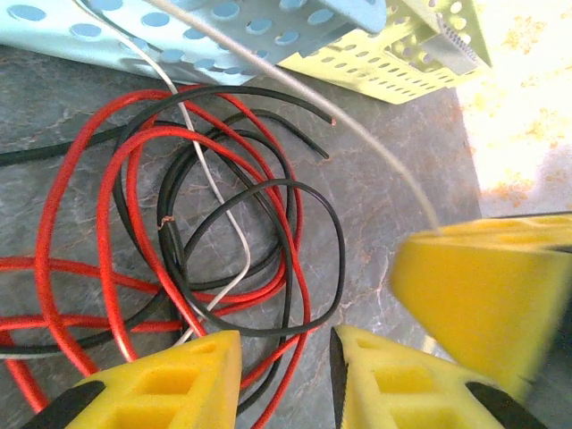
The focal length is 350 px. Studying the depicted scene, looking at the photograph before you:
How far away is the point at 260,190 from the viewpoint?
178 mm

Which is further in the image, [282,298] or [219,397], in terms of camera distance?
[282,298]

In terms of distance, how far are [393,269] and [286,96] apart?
130 mm

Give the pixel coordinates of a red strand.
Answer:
(304, 296)

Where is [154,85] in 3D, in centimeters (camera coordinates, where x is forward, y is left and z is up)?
(14.7, 5.3, 5.4)

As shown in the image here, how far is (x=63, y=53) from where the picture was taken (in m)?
0.12

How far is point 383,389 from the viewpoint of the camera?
0.07m

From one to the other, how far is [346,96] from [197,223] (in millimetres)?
175

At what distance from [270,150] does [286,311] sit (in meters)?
0.09

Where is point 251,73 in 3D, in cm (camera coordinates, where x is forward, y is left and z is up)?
(15.5, 1.3, 6.3)

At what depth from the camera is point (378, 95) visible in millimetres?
290

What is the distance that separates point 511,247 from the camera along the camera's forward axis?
7.5cm

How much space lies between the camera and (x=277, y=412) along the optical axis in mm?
160

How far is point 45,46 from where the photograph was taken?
11.0 centimetres

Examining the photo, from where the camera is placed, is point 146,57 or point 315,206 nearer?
point 146,57

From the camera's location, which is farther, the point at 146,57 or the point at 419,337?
the point at 419,337

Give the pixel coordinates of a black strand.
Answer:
[335, 240]

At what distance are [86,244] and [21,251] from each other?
0.02 meters

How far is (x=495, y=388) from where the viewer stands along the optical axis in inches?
2.40
